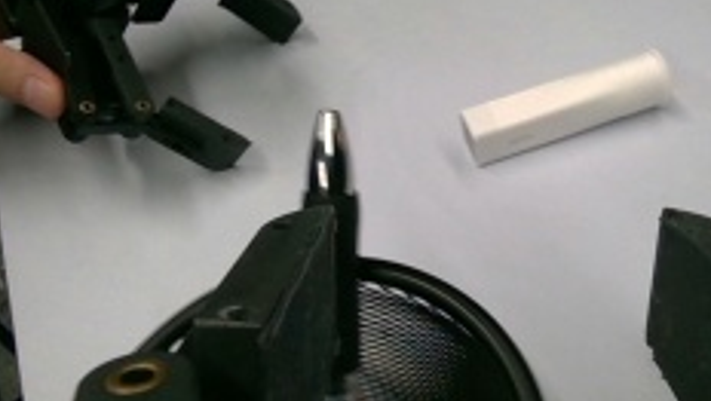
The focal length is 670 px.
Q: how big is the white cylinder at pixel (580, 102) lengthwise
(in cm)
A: 9 cm
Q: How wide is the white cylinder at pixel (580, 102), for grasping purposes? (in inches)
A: 1 in
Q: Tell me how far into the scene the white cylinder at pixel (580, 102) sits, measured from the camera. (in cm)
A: 28 cm
